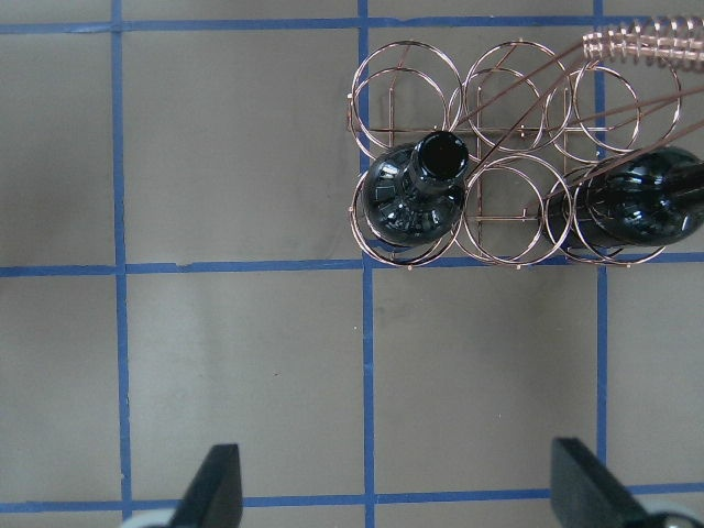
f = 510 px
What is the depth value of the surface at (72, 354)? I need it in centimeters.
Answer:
roughly 50.5 cm
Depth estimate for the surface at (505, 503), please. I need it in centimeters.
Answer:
roughly 51.9 cm
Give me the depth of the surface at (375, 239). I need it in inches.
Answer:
roughly 19.7 in
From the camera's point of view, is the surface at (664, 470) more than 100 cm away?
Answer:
no
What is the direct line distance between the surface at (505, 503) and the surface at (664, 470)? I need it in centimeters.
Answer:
roughly 16.9 cm
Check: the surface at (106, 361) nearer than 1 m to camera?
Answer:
yes
